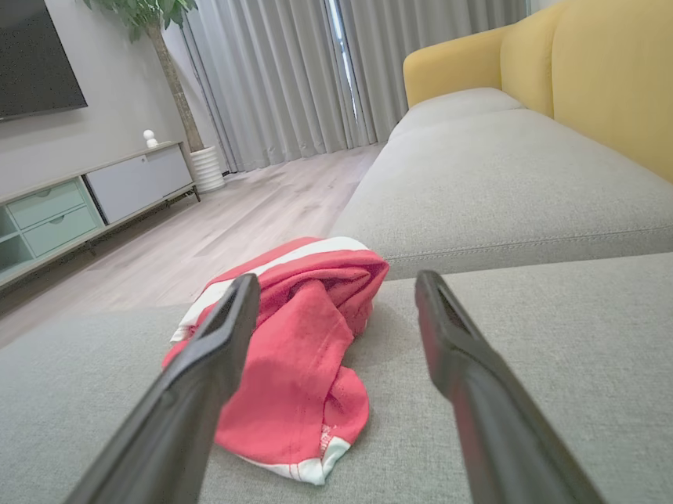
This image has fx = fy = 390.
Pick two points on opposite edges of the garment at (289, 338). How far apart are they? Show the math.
Physical size ≈ 18.1 cm
Edge pixels: (231, 452), (343, 237)
Size in the image = √((343 - 231)² + (452 - 237)²) = 242 px
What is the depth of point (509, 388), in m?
0.071
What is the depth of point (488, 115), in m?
1.306
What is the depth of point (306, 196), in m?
2.372
